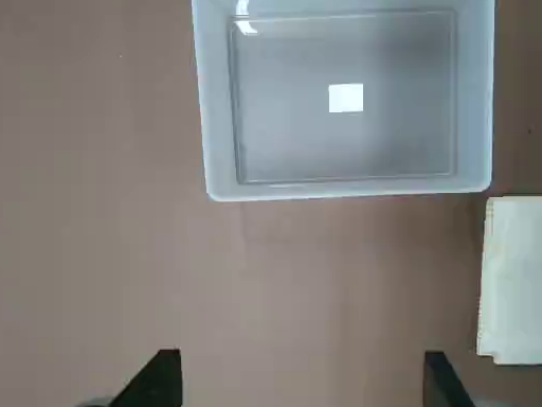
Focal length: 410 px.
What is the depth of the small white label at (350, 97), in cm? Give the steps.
Actual size ≈ 4.4 cm
Endpoints: (329, 98), (362, 97)
Size in pixels = √((362 - 329)² + (98 - 97)²) = 33 px
Distance from the camera = focal length × actual size / size in pixels = 410 × 4.4 / 33 = 54.7 cm
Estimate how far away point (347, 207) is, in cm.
56.9
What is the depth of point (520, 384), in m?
0.603
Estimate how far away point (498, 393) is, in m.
0.606
